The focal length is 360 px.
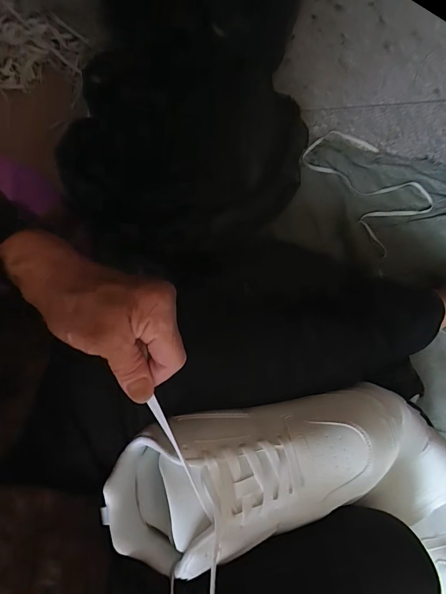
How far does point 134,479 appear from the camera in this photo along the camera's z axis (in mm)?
314

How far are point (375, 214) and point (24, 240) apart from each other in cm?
79.7

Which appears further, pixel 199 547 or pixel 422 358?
pixel 422 358

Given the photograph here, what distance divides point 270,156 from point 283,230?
0.480 ft

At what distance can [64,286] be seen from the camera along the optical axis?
0.228m

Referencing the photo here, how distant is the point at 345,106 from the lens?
0.953m

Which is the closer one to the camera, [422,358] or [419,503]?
[419,503]

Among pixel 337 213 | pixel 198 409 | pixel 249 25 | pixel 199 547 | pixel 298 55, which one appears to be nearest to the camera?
pixel 199 547

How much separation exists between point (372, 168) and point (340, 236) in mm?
236

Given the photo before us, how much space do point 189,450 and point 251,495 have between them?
0.060 meters

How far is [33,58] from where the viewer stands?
5.795ft

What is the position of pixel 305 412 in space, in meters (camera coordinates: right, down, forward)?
(0.077, 0.107, 0.336)

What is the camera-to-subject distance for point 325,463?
0.300 m

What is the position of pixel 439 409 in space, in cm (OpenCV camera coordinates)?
(41.3, 21.5, 68.9)

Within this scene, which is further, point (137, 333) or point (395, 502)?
point (395, 502)

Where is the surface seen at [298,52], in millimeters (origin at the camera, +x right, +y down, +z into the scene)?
(225, -736, 1084)

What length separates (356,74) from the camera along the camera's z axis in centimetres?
92.0

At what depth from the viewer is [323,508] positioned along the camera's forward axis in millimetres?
324

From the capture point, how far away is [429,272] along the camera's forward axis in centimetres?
75.7

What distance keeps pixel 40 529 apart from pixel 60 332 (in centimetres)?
16.1

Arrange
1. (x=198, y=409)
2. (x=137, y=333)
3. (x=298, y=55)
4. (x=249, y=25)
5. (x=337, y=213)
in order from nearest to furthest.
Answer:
(x=137, y=333), (x=198, y=409), (x=249, y=25), (x=337, y=213), (x=298, y=55)

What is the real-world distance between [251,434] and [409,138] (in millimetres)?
894

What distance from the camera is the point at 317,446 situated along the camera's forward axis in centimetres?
30.3
